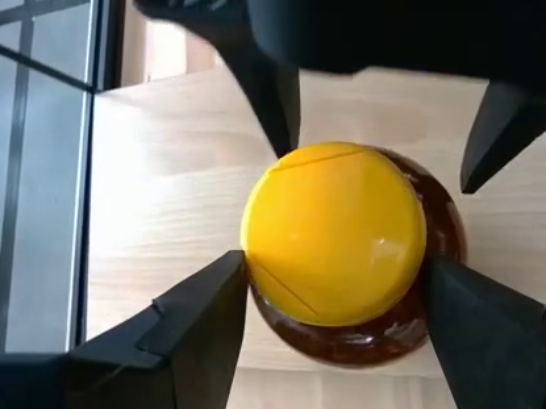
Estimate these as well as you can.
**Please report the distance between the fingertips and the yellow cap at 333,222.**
0.7 inches.

